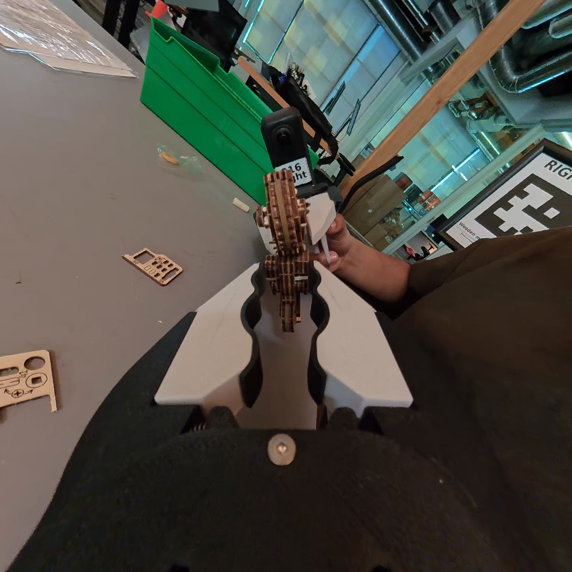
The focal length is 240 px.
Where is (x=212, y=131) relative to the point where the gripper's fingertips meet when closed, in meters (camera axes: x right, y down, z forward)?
(-0.115, -0.226, 0.221)

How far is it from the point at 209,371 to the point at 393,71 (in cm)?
677.2

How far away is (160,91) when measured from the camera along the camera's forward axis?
1.177 feet

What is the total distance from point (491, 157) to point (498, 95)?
1693mm

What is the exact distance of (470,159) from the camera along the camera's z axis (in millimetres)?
4757

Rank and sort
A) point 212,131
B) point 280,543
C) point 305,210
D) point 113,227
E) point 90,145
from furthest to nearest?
point 212,131
point 90,145
point 113,227
point 305,210
point 280,543

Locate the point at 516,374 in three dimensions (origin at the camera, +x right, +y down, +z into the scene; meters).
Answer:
(0.193, 0.074, 0.201)

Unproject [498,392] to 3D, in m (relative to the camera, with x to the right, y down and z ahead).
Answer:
(0.178, 0.089, 0.201)

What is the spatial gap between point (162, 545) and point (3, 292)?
0.166 m

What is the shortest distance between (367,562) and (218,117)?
1.483 feet

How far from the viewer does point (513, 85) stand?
8.982 ft

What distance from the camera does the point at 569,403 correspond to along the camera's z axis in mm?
171

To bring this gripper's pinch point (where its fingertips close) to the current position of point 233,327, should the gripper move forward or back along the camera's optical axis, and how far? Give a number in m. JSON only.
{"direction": "back", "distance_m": 0.067}

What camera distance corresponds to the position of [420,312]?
31.2 cm

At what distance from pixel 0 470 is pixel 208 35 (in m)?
3.514

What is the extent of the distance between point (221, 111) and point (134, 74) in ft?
0.704

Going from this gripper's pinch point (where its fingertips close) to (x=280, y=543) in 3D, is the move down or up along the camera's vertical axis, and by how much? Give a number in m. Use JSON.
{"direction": "down", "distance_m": 0.056}

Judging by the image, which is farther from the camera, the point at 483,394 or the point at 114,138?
the point at 114,138

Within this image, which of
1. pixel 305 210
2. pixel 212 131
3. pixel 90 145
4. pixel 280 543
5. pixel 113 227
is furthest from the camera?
pixel 212 131

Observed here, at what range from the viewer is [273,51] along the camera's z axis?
4.966 m

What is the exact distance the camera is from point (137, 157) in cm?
28.3

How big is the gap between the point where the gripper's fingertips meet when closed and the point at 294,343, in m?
0.130

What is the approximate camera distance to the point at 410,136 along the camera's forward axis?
7.633 ft

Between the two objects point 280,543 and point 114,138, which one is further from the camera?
point 114,138

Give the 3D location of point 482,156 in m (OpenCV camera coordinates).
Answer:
(3.784, -2.495, 4.615)

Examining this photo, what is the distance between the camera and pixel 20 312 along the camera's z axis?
12.9cm

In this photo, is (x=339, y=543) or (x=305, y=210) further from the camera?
(x=305, y=210)
